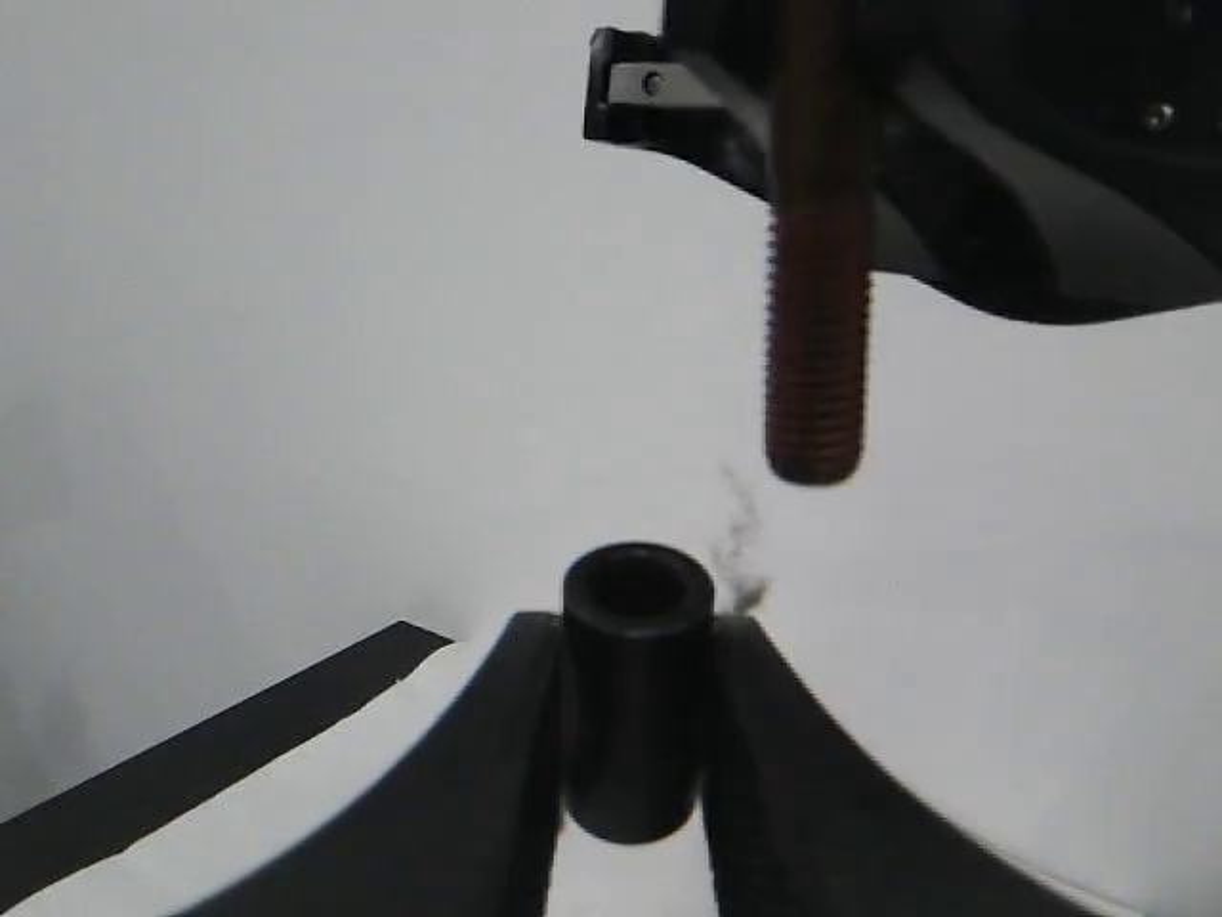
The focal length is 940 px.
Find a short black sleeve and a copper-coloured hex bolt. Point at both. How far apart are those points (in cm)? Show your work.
Short black sleeve: at (634, 717), depth ≈ 10.5 cm
Copper-coloured hex bolt: at (820, 287), depth ≈ 8.8 cm
Offset in the image plane ≈ 4.9 cm
Depth offset = 10.5 − 8.8 = 1.7 cm
Total distance = √(offset in the image plane² + depth offset²) = √(4.9² + 1.7²) = 5.2 cm
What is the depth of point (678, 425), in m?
0.69
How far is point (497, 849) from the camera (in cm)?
6.8
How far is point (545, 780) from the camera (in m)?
0.10
